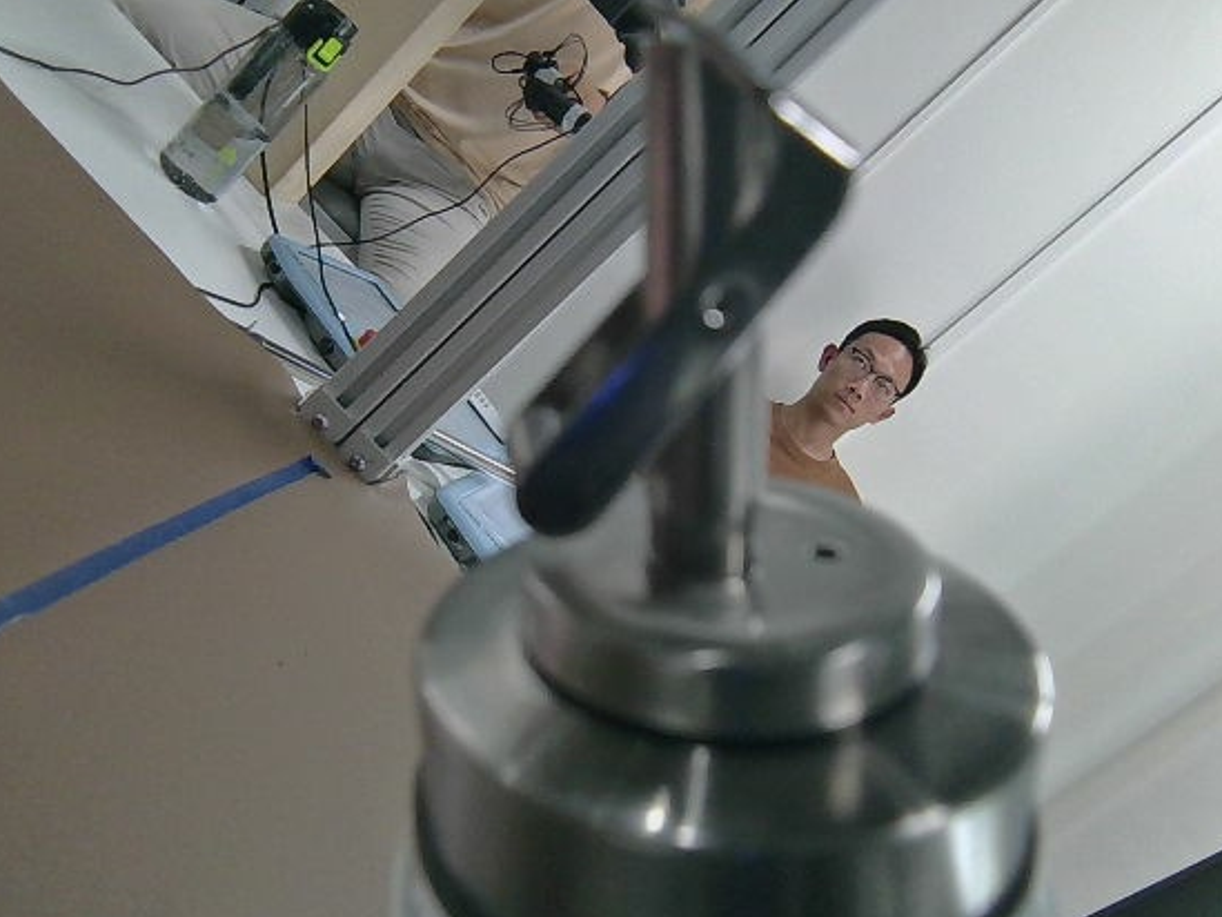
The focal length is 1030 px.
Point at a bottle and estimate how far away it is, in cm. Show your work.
Position in the image: (232, 127)
Edge pixels: (180, 185), (337, 9)
Apparent size = √((337 - 180)² + (185 - 9)²) = 236 px
Actual size ≈ 23.4 cm
Depth = focal length · actual size / apparent size = 1030 · 23.4 / 236 = 102.1 cm
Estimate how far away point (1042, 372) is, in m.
2.422
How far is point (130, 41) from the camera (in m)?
1.234
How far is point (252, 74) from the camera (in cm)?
100.3
